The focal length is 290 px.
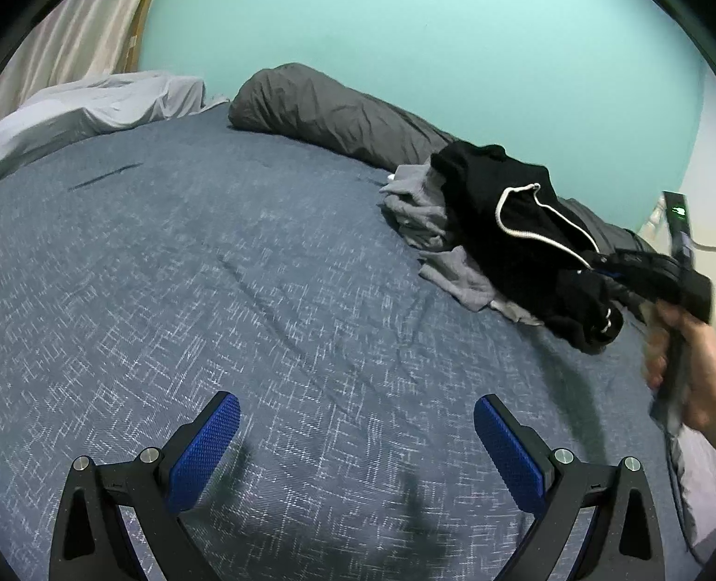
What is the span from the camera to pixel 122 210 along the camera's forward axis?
26.1cm

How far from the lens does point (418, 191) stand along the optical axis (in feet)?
1.449

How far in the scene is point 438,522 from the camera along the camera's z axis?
0.454 ft

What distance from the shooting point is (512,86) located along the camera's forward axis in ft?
2.476

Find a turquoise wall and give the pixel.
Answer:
(425, 58)

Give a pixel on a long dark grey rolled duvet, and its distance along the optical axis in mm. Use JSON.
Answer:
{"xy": [328, 114], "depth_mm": 676}

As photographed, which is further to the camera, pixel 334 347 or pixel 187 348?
pixel 334 347

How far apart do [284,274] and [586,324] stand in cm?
51.7

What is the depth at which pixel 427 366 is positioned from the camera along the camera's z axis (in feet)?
0.809

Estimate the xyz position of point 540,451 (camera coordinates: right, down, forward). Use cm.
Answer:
(5.6, 4.8, 6.3)

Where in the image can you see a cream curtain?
(72, 39)

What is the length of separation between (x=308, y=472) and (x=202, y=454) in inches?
3.75

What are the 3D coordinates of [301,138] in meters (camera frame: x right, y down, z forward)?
(-0.160, -0.437, 0.728)

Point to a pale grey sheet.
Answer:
(90,104)

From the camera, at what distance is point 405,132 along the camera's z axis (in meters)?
0.715

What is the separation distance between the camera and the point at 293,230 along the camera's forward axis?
0.351 metres

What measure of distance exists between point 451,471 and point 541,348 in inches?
10.81

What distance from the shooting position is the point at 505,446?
7.6 centimetres

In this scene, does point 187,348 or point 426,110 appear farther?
point 426,110

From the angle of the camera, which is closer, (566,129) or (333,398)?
(333,398)

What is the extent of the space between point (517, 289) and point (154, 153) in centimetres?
70.6

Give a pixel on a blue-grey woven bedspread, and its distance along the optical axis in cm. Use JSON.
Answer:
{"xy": [244, 290], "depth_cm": 23.9}
